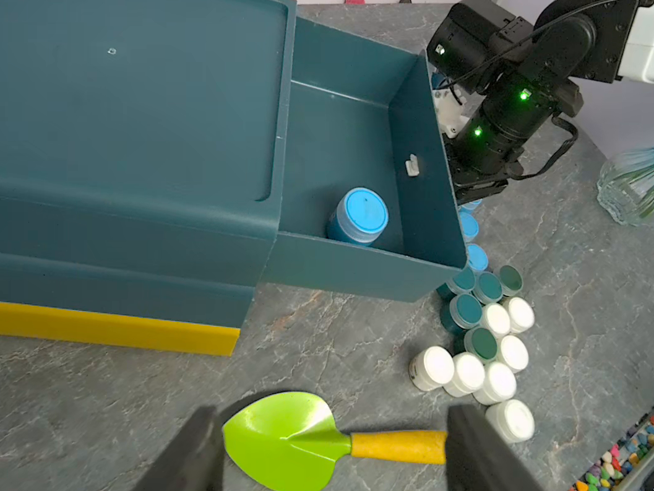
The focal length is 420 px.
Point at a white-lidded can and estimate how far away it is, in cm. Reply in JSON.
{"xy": [430, 369], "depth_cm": 39.4}
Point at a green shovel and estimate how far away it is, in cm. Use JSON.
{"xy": [285, 441], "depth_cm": 35.1}
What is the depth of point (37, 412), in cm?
31.5
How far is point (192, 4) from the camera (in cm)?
27.7
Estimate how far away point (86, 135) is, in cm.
20.4
